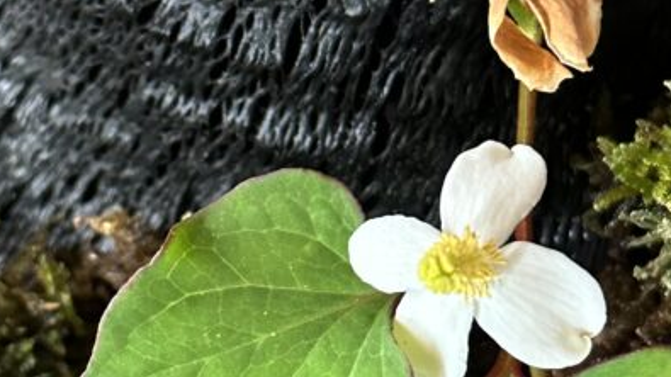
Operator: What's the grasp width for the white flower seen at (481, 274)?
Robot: ~2.4 cm
